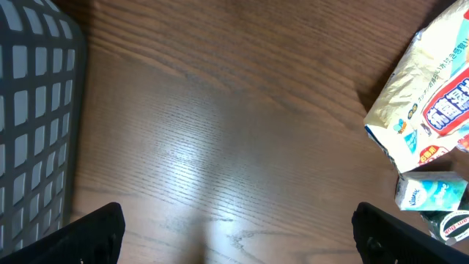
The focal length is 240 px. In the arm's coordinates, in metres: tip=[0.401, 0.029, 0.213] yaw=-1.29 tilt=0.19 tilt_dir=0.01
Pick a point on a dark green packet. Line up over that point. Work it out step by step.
Dark green packet: pixel (448, 223)
Going straight down, the gripper lands at: (226, 113)
Error right in the picture ≈ 0.325 m
Error up in the picture ≈ -0.159 m
Picture right, in the arm's axes = (cos(yaw), sin(yaw)) = (cos(-1.29), sin(-1.29)) = (0.277, -0.961)
Picture up, in the arm's axes = (-sin(yaw), cos(yaw)) = (0.961, 0.277)
Move = error right * picture right + error up * picture up = 0.325 * (0.277, -0.961) + (-0.159) * (0.961, 0.277) = (-0.063, -0.356) m
New position = tip + move = (0.401, 0.029) + (-0.063, -0.356) = (0.338, -0.327) m
Length of the move = sqrt((-0.063)^2 + (-0.356)^2) = 0.362 m
Lined up to begin with (within 0.02 m)? 0.362 >= 0.02, so no
